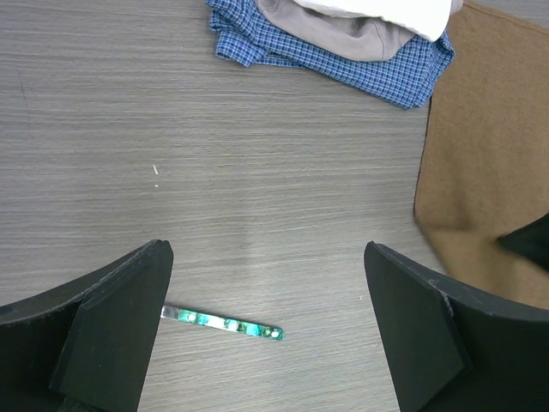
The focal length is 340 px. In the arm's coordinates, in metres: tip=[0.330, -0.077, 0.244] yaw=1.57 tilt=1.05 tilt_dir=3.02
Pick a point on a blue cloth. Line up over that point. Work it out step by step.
Blue cloth: at (343, 61)
Where the gripper would land: (227, 258)
Offset right in the image ≈ 0.130 m
Offset up in the image ≈ 0.229 m
Image right, in the arm's axes = (cos(yaw), sin(yaw)) = (cos(1.57), sin(1.57)) = (0.001, 1.000)
Image up, in the arm's axes = (-sin(yaw), cos(yaw)) = (-1.000, 0.001)
Move = offset right * image right + offset up * image up = 0.130 * (0.001, 1.000) + 0.229 * (-1.000, 0.001) = (-0.229, 0.130) m
New position = tip + move = (0.330, -0.077) + (-0.229, 0.130) = (0.101, 0.053) m
Length of the move = sqrt((-0.229)^2 + 0.130^2) = 0.263 m
Already lined up (within 0.02 m)? 0.263 >= 0.02, so no
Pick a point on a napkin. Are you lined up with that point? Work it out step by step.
Napkin: at (489, 146)
Where the gripper would land: (227, 258)
Offset right in the image ≈ 0.356 m
Offset up in the image ≈ 0.151 m
Image right, in the arm's axes = (cos(yaw), sin(yaw)) = (cos(1.57), sin(1.57)) = (0.001, 1.000)
Image up, in the arm's axes = (-sin(yaw), cos(yaw)) = (-1.000, 0.001)
Move = offset right * image right + offset up * image up = 0.356 * (0.001, 1.000) + 0.151 * (-1.000, 0.001) = (-0.151, 0.356) m
New position = tip + move = (0.330, -0.077) + (-0.151, 0.356) = (0.179, 0.279) m
Length of the move = sqrt((-0.151)^2 + 0.356^2) = 0.387 m
Lined up (within 0.02 m)? 0.387 >= 0.02, so no
